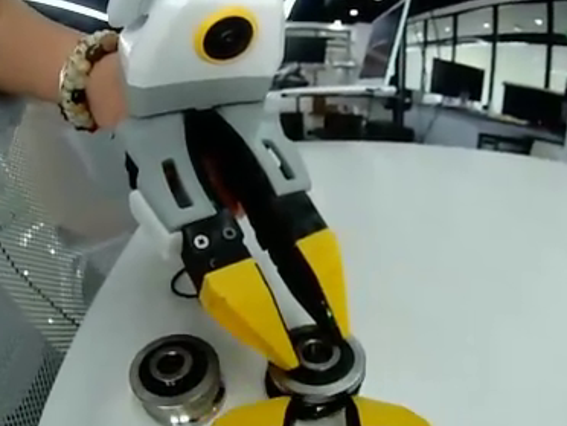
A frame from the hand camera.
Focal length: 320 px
Identify whichever of pixel (144,413) and pixel (515,84) lies farther from the camera. -> pixel (515,84)
Straight-line distance, the metal wheel seen at (317,368) to pixel (144,413)? -> ~8.2 cm
Of pixel (226,52) and pixel (284,254), which is a longer way from the camera? -> pixel (284,254)
So how far is pixel (284,254) from pixel (515,84)? -> ~377.8 cm
camera to the metal wheel seen at (317,368) distance pls -> ~11.6 cm
the depth at pixel (340,303)? -> ~13.0 cm
Straight-line distance, pixel (226,52) to pixel (174,351)? -> ~12.5 cm
From this vantage point, how far off is pixel (174,351)? -> ~12.4 cm
